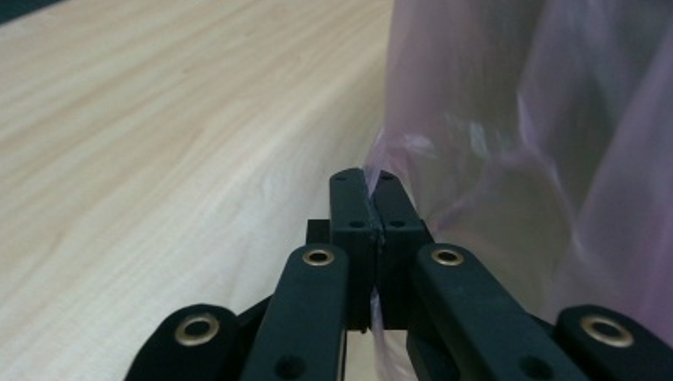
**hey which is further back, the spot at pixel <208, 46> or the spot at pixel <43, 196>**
the spot at pixel <208, 46>

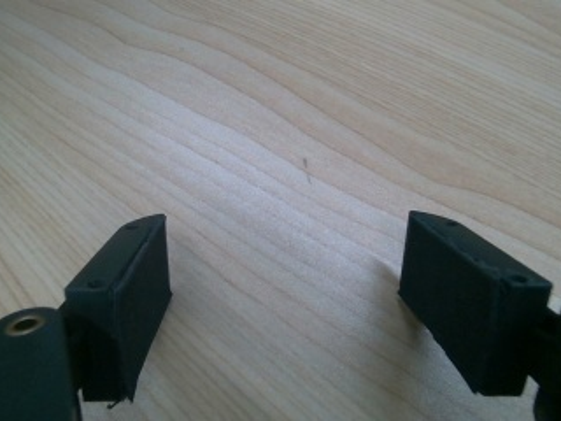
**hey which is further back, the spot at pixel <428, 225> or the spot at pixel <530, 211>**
the spot at pixel <530, 211>

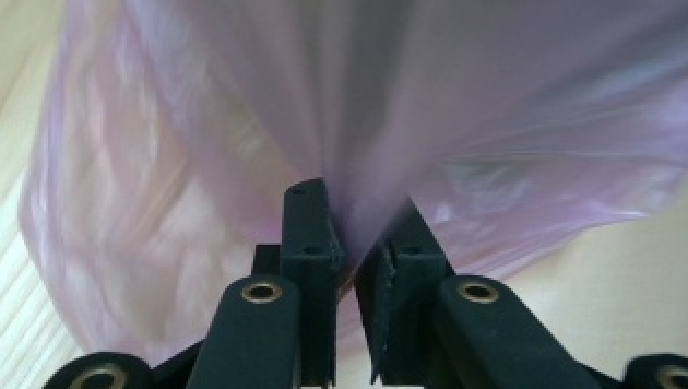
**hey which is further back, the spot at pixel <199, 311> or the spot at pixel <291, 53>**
the spot at pixel <291, 53>

